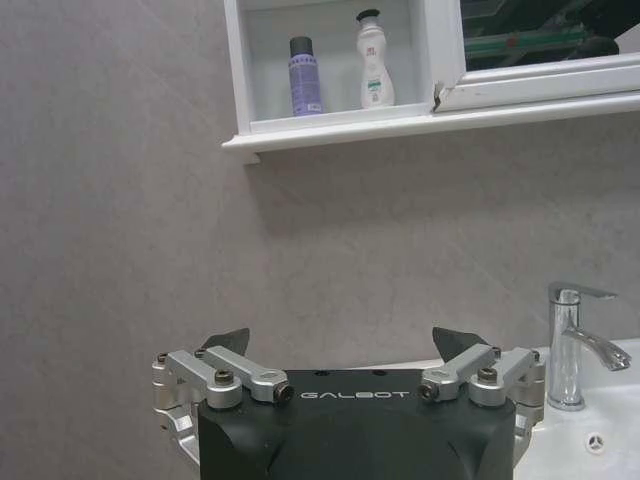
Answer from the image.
The purple bottle is approximately 4.3 cm in width.
In the real world, the longest dimension of the purple bottle is about 11.0 cm.
